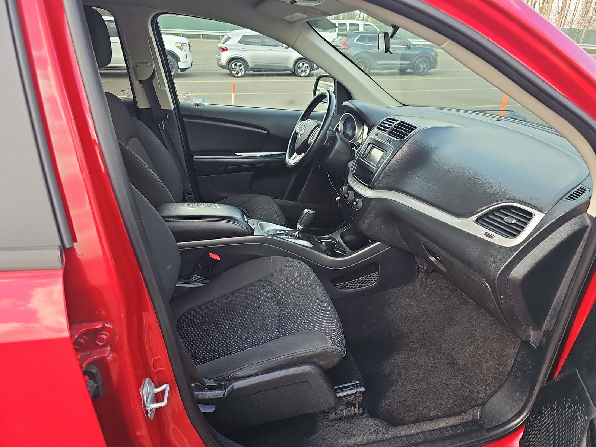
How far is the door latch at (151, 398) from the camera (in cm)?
70.9
